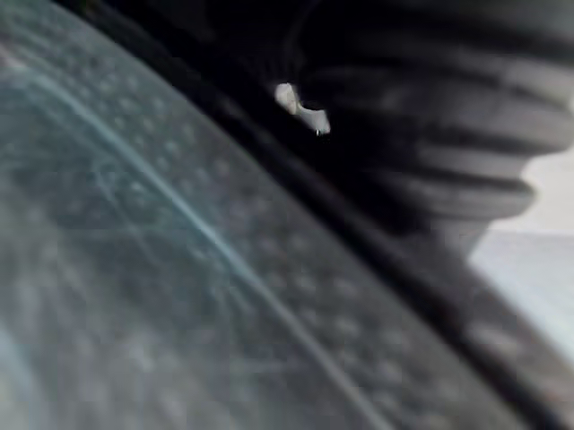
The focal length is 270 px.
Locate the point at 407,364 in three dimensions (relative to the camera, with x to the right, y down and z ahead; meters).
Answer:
(0.022, 0.027, 0.052)

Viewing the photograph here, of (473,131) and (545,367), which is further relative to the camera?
(473,131)

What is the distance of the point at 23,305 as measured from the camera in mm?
45

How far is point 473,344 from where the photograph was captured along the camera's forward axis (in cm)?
5.1

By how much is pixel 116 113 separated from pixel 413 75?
0.243 feet

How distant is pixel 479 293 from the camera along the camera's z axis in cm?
5.6

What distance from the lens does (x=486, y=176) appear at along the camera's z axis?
0.251 feet

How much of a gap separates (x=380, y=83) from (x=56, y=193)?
0.08 meters

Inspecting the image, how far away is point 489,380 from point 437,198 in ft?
0.13

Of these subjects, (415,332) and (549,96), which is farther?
(549,96)

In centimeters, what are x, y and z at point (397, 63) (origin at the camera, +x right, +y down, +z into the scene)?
(2.7, -4.2, 7.2)

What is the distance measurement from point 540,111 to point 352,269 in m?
0.07

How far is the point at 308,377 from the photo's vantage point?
0.167 feet

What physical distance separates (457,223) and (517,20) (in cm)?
5.0

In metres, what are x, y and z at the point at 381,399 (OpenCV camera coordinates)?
(0.016, 0.033, 0.051)

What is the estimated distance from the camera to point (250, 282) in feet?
0.19

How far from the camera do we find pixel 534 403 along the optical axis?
48 millimetres

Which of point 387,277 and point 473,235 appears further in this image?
point 473,235

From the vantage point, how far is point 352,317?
2.14 inches

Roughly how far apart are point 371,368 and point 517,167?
7.2 centimetres

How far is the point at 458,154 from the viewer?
0.08m
